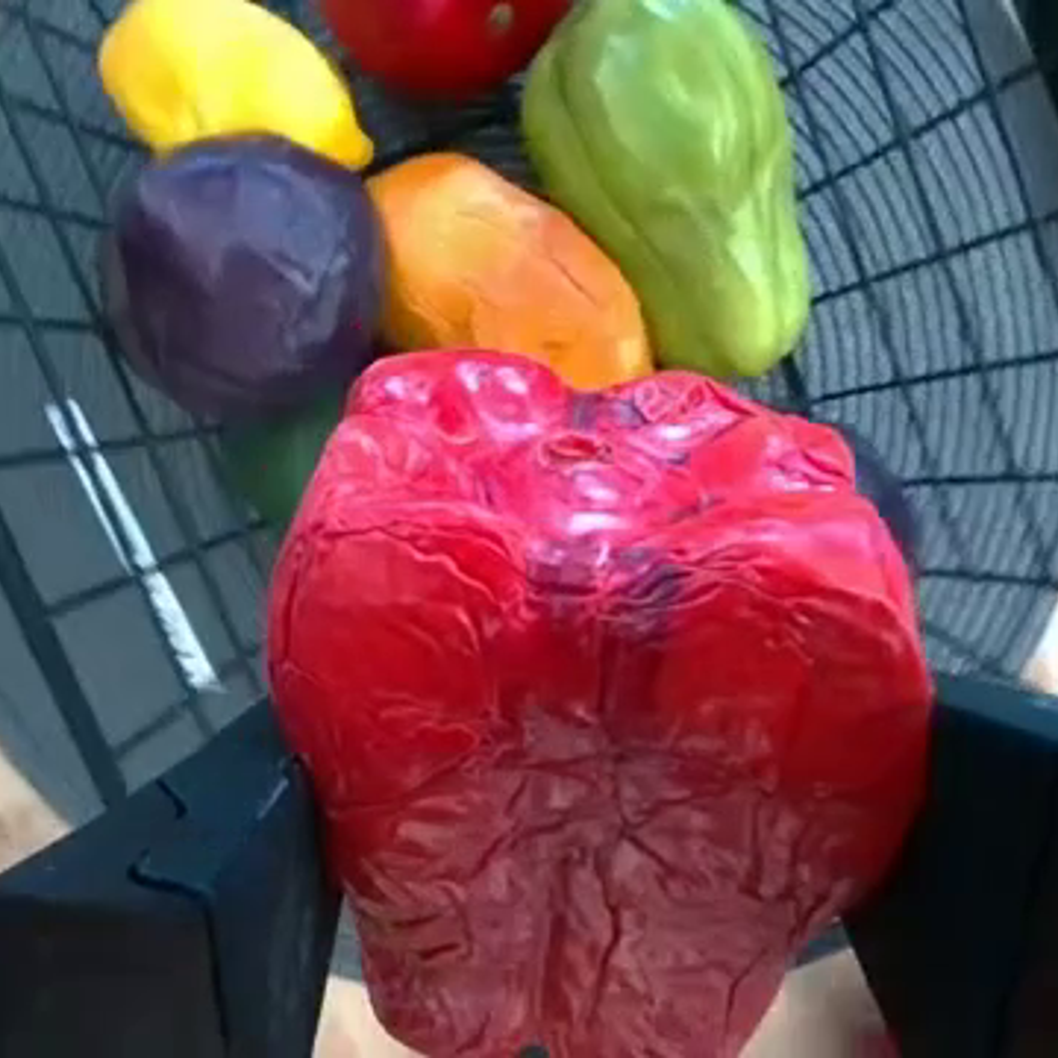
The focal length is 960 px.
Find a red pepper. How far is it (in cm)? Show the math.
Position in the image: (603, 677)
Edges: (274, 703), (933, 703)
Span in pixels = 933 − 274 = 659 px
Physical span ≈ 5.2 cm
Depth = focal length × physical span ÷ span in pixels = 960 × 5.2 ÷ 659 = 7.6 cm
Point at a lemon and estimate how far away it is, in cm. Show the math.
Position in the image: (227, 74)
Edges: (99, 69), (348, 88)
Span in pixels = √((348 − 99)² + (88 − 69)²) = 250 px
Physical span ≈ 6.4 cm
Depth = focal length × physical span ÷ span in pixels = 960 × 6.4 ÷ 250 = 24.6 cm
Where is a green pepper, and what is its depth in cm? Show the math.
Position in the image: (677, 177)
Edges: (553, 202), (795, 175)
Span in pixels = √((795 − 553)² + (202 − 175)²) = 244 px
Physical span ≈ 6.3 cm
Depth = focal length × physical span ÷ span in pixels = 960 × 6.3 ÷ 244 = 24.8 cm
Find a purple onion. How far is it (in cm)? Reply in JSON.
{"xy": [242, 271], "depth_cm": 20.4}
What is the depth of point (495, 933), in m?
0.086
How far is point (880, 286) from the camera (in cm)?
29.5
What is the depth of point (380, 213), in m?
0.228
